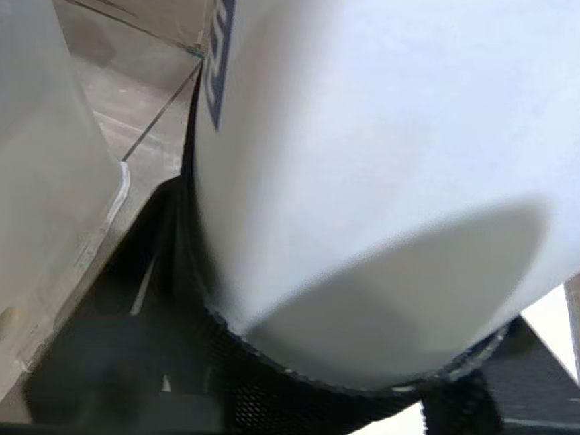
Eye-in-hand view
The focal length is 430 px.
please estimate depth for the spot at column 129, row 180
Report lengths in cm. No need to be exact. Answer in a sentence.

Looking through the camera, the spot at column 129, row 180 is about 26cm away.

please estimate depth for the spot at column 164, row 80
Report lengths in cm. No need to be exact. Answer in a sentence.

Looking through the camera, the spot at column 164, row 80 is about 33cm away.

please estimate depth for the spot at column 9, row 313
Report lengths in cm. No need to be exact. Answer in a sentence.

Looking through the camera, the spot at column 9, row 313 is about 18cm away.

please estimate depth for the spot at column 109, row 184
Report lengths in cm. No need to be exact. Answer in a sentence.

Looking through the camera, the spot at column 109, row 184 is about 24cm away.

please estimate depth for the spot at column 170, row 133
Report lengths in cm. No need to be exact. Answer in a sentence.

Looking through the camera, the spot at column 170, row 133 is about 30cm away.

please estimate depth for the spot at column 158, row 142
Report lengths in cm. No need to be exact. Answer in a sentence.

Looking through the camera, the spot at column 158, row 142 is about 29cm away.

